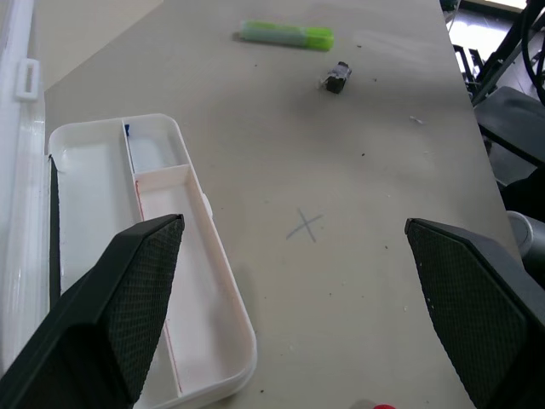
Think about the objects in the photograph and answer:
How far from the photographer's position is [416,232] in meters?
0.098

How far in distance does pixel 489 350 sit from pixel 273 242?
139mm

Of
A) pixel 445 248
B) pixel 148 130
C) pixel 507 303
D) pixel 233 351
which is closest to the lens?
pixel 507 303

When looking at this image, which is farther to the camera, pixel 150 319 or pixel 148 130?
pixel 148 130

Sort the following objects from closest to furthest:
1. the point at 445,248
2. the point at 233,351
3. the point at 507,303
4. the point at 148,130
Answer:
the point at 507,303 < the point at 445,248 < the point at 233,351 < the point at 148,130

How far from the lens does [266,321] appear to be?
0.169 metres

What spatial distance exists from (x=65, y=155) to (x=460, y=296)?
0.235 m

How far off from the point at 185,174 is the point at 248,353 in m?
0.116

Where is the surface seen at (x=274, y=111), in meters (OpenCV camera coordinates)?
(0.002, -0.078, 0.276)

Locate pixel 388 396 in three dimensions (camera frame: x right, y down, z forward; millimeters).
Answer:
(51, 84, 146)

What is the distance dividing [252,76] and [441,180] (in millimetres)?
186

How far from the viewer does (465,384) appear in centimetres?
7.3

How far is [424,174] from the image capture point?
0.254m

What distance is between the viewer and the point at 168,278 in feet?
0.298

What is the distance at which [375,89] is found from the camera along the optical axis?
1.062ft

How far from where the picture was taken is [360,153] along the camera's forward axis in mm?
257

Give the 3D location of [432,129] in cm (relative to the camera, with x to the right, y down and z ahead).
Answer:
(14.2, -6.9, 29.5)

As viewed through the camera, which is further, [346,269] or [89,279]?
[346,269]

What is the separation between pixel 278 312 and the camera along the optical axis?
17.3cm

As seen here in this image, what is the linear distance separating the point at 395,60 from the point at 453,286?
361mm

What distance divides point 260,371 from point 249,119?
0.182 metres

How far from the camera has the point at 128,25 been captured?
1.110ft

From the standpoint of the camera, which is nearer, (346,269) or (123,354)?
(123,354)
